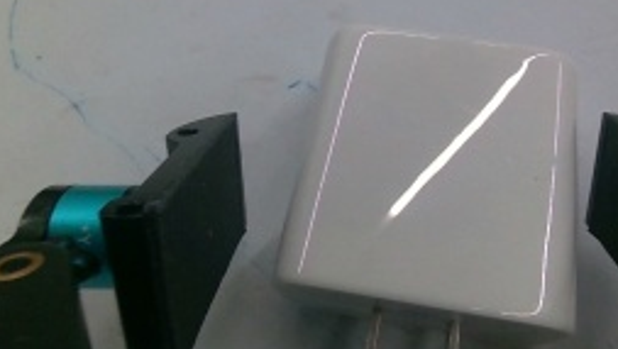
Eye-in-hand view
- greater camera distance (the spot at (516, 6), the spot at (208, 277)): The spot at (516, 6).
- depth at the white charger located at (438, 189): 83 mm.
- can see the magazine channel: No.
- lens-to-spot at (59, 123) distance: 129 mm.
